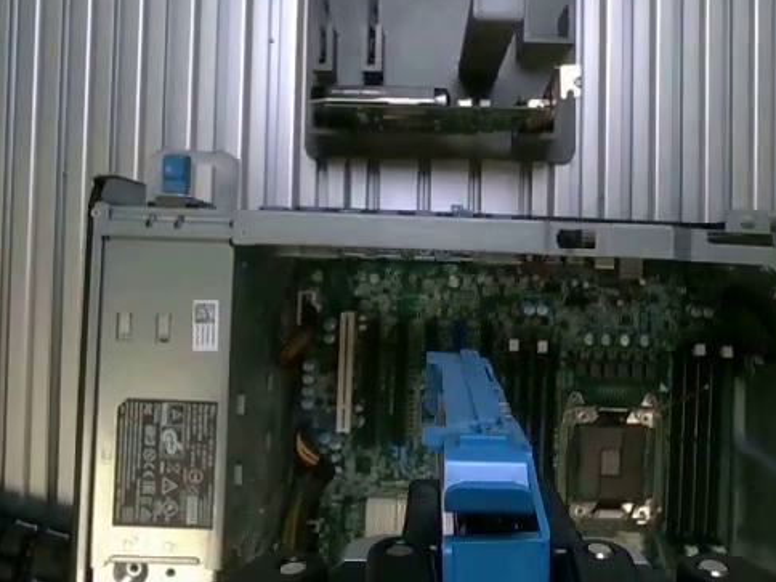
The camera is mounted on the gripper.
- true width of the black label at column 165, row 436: 4.9 cm
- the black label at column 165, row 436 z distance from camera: 31.7 cm
